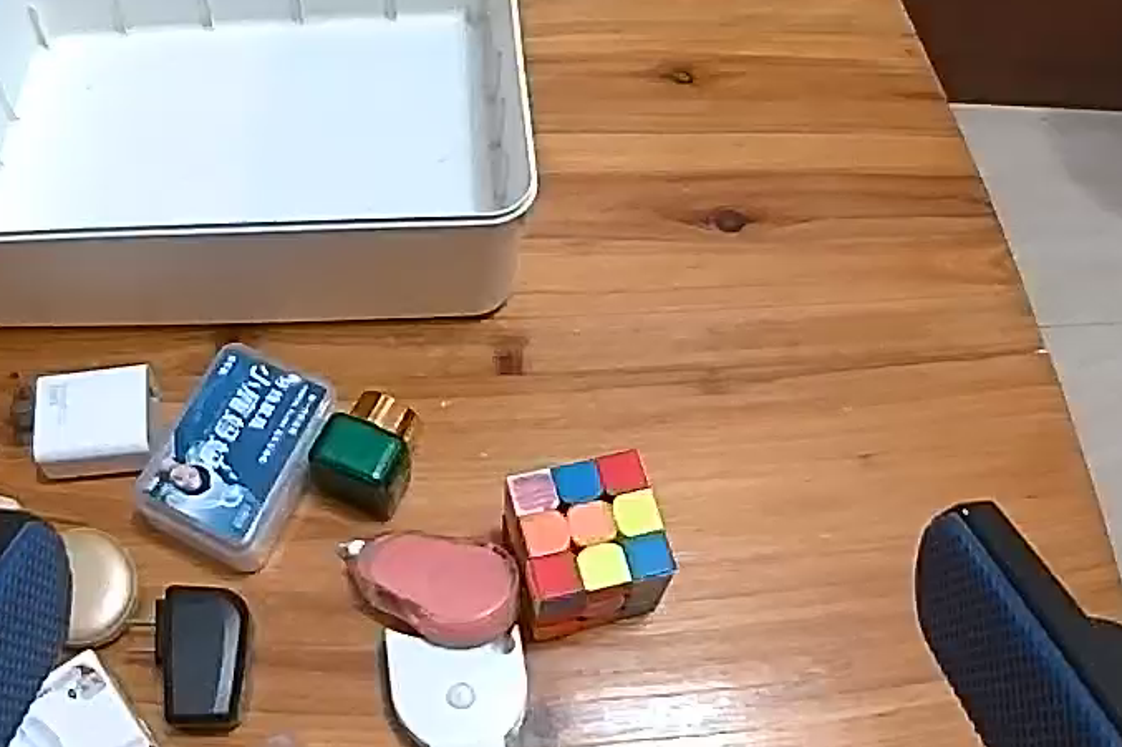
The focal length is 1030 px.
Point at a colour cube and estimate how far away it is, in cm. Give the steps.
Location: (585, 527)
Endpoints: (519, 559), (663, 526)
Size in the image = √((663 - 519)² + (559 - 526)²) = 148 px
Actual size ≈ 5.5 cm
Depth = focal length × actual size / size in the image = 1030 × 5.5 / 148 = 38.3 cm
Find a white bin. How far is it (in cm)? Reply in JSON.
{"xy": [181, 116], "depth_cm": 56.6}
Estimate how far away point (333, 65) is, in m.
0.592
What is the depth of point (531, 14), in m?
0.627
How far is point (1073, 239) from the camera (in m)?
1.323
